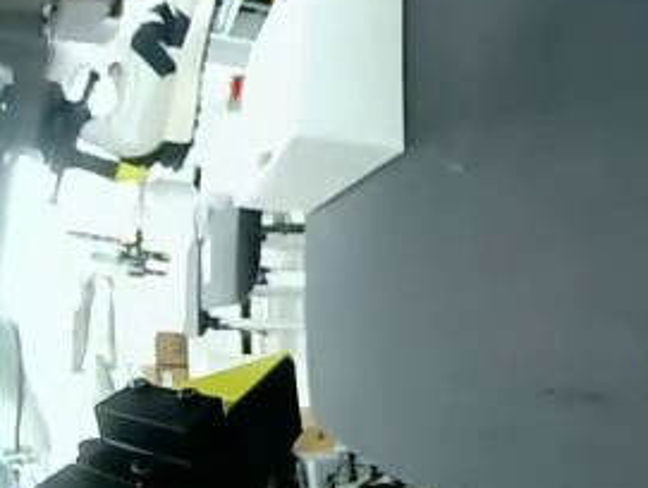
1. Give me the depth of the spot at <316, 192>. Use mm. Leave out the unit.
791
2. How far back is the spot at <211, 343> relative to the spot at <338, 218>, as seen by the camera? Use mm. Leave out the unit.
3223
3. Distance of the spot at <371, 168> from the lens? Use mm. Leave out the unit.
664
4. How far do you reckon the spot at <331, 307> is from the spot at <448, 393>? Use mm. Leave out the unit.
343
5. Compute the depth of the spot at <331, 307> in camera coordinates. Use mm. Leave out the unit.
808
6. What is the depth value of the spot at <113, 137>? Use mm. Leave out the unit.
497
